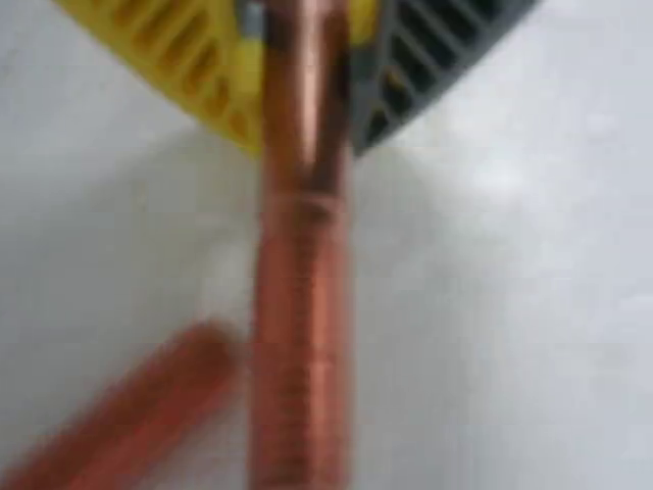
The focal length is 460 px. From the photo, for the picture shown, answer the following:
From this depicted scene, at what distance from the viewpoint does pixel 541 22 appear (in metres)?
0.10

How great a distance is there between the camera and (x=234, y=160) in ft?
0.39

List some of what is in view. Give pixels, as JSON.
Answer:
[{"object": "copper bolt", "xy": [301, 307]}]

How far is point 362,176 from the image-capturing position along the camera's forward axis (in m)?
0.12

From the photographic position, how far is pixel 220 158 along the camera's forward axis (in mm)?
117

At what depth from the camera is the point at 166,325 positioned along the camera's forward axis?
13.8 cm

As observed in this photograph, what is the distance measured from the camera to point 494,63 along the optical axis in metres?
0.11

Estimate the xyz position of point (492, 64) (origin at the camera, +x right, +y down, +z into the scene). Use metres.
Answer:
(0.041, -0.041, 0.109)

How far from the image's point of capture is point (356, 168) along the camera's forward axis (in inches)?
4.65

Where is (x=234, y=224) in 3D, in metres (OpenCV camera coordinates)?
(-0.022, -0.004, 0.125)

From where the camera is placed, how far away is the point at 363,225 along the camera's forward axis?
12.5 centimetres
